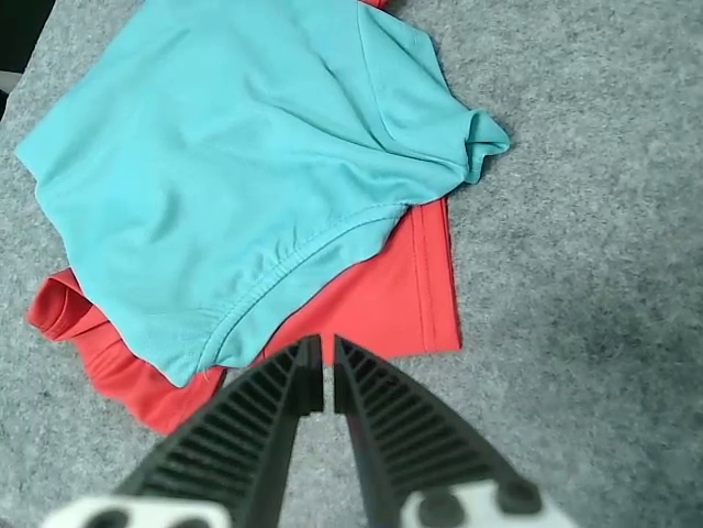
the spot at (490,51) minus the spot at (462,367) depth (m): 0.040
closest between the spot at (464,504) and the red shirt seen at (379,304): spot at (464,504)
camera depth of the teal shirt seen at (241,188) (m): 0.290
3D dist the red shirt seen at (379,304) to the teal shirt seen at (241,188) (m): 0.106
depth reading for the spot at (361,44) (m): 0.282
